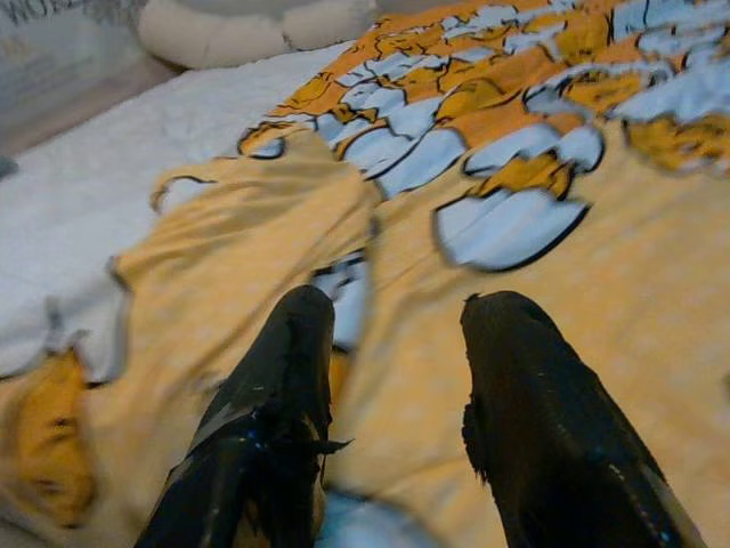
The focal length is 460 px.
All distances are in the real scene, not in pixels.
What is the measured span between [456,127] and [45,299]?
0.478m

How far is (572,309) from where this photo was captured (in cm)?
30.9

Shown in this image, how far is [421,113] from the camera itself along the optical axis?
24.85 inches

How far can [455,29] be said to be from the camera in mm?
989

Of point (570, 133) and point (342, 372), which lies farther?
point (570, 133)

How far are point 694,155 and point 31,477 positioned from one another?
61.4cm

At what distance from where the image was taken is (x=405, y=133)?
0.597 meters

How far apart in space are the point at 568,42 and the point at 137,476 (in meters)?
0.776

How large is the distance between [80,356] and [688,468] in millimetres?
431

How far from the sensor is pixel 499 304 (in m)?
0.092

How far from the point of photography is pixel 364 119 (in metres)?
0.681

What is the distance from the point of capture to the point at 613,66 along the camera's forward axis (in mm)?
620

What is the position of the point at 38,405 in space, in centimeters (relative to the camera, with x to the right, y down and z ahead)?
(-26.9, 11.0, 38.5)

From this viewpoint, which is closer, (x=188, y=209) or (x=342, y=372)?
(x=342, y=372)

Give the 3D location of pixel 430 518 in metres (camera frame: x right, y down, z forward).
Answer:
(0.036, 0.132, 0.249)

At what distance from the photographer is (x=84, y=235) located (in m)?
0.641

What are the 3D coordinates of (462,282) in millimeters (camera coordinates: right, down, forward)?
(74, 8, 349)

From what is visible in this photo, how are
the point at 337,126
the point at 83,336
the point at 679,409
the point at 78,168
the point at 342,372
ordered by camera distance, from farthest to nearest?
the point at 78,168 > the point at 337,126 > the point at 83,336 > the point at 342,372 > the point at 679,409

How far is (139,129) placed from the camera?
102.0 centimetres

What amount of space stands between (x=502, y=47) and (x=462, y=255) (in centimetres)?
60.7

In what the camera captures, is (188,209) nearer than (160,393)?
No

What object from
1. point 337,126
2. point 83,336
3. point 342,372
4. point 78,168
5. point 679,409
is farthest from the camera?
point 78,168

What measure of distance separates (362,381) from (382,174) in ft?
0.917
